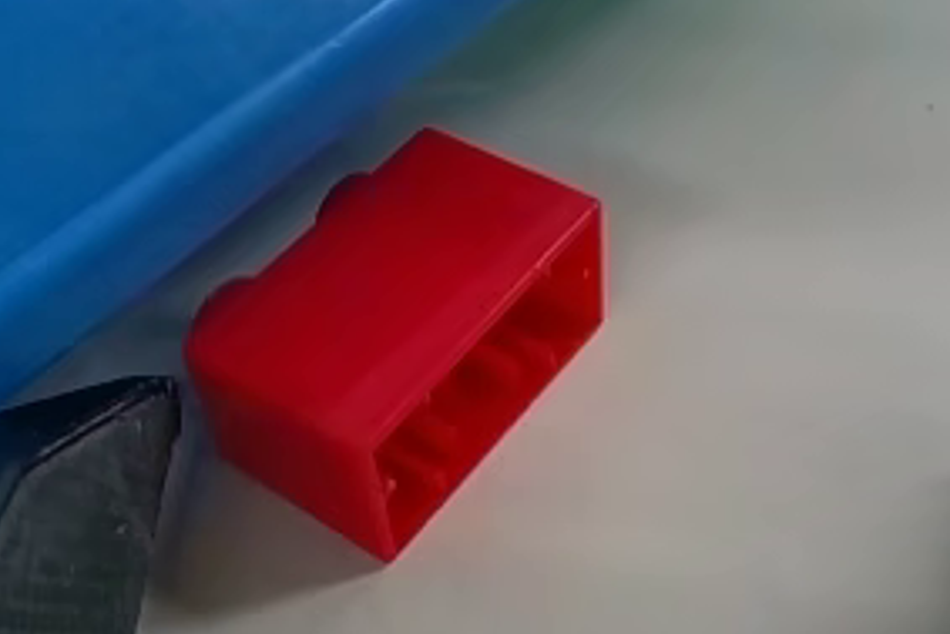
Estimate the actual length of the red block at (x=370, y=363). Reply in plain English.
Roughly 3.5 centimeters.

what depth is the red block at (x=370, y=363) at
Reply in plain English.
Estimated at 10.3 centimeters.

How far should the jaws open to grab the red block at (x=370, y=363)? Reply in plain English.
2.4 centimeters or so.

